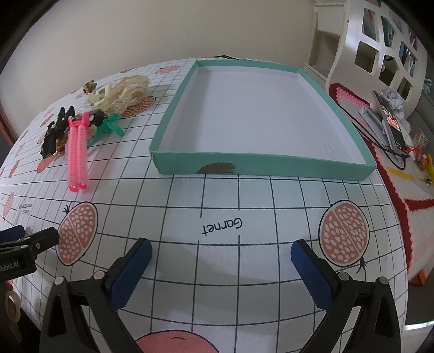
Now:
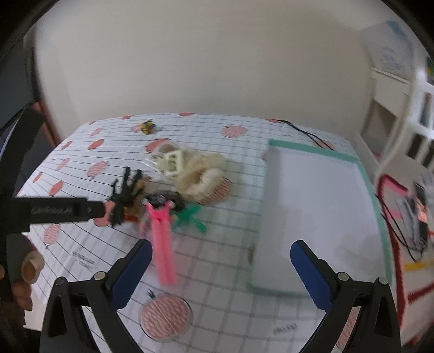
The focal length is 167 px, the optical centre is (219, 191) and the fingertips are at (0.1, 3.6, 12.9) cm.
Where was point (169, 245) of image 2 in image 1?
[83, 148]
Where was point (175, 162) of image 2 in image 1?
[103, 93]
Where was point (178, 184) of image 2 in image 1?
[102, 105]
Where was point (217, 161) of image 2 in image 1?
[139, 80]
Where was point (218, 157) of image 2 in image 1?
[141, 77]
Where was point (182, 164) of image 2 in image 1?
[109, 91]
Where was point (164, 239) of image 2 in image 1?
[77, 142]
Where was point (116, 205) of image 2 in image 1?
[48, 135]
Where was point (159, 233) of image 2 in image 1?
[74, 138]
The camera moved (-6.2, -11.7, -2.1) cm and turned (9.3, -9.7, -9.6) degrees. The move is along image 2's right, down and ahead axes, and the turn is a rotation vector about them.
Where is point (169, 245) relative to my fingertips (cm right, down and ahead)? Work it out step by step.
Match in image 1: (83, 148)
Lens distortion: too large to triangulate
Depth by eye ≈ 19.0 cm
Right of the camera ≈ -6.1 cm
Down from the camera ≈ 6.6 cm
From the fingertips = (right, down, depth) - fingertips = (-6.1, 6.6, 19.0) - (0.1, 3.6, 12.9) = (-6.2, 3.0, 6.1) cm
Between the fingers? no
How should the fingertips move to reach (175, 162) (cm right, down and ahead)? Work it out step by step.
Match in image 1: (103, 93)
Lens distortion: too large to triangulate
Depth by eye ≈ 28.9 cm
Right of the camera ≈ -8.0 cm
Down from the camera ≈ -5.2 cm
From the fingertips = (right, down, depth) - fingertips = (-8.0, -5.2, 28.9) - (0.1, 3.6, 12.9) = (-8.1, -8.8, 16.0) cm
Between the fingers? no
